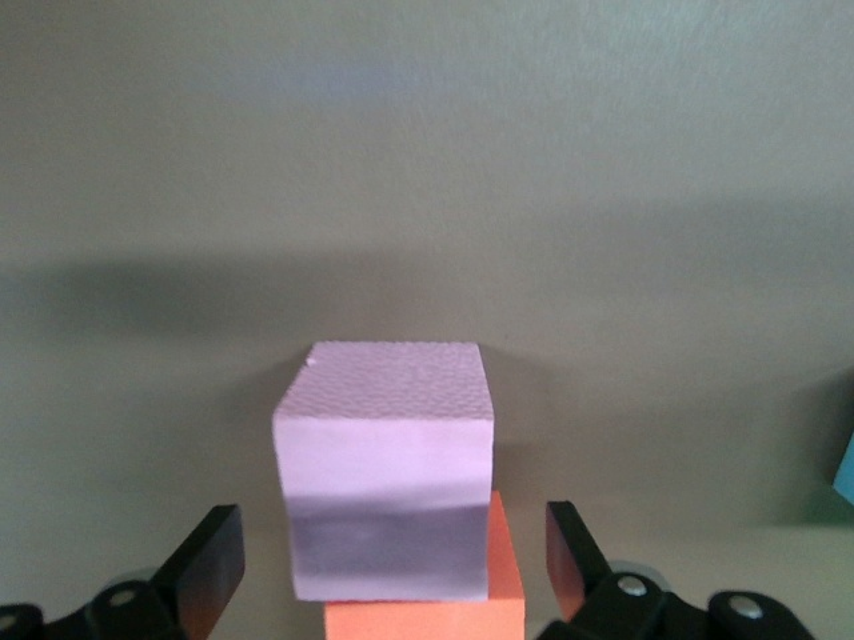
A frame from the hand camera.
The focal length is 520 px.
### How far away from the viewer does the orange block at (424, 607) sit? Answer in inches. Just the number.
6.1

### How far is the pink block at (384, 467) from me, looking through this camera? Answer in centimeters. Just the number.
13.8

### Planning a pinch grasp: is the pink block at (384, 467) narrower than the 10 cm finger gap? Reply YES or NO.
YES

